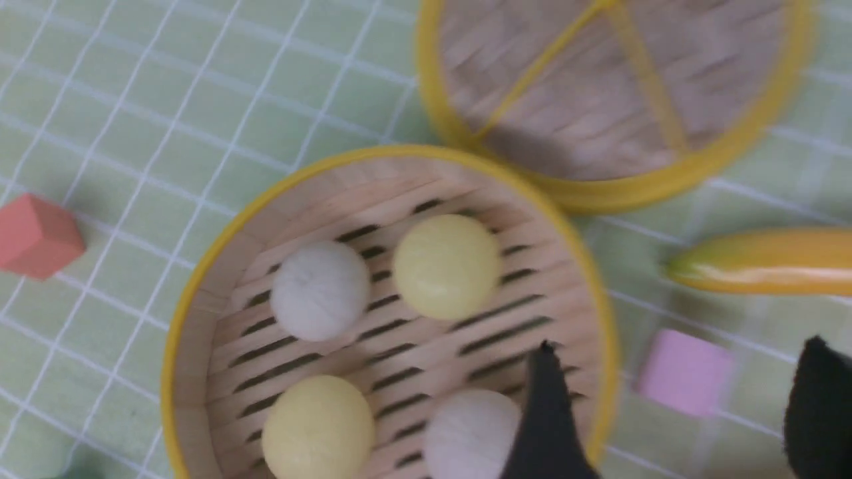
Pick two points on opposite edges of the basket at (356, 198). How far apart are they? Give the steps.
True span ≈ 21.4 cm
Edges: (176, 312), (609, 312)
Span in pixels = 609 - 176 = 433 px
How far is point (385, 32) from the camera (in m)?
0.397
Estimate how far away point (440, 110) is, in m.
0.350
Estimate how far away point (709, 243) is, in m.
0.314
